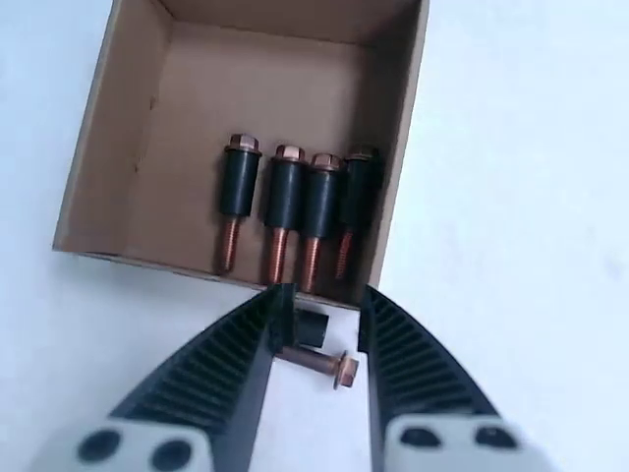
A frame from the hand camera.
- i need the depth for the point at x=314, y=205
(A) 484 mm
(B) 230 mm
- (B)
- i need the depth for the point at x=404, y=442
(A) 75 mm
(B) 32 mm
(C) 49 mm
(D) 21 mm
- (A)
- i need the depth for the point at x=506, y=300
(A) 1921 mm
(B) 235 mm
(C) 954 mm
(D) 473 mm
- (B)
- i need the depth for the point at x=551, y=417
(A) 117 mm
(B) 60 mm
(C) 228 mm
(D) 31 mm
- (C)
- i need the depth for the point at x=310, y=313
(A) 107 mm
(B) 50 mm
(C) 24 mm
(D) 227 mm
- (D)
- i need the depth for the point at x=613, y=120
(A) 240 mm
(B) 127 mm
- (A)
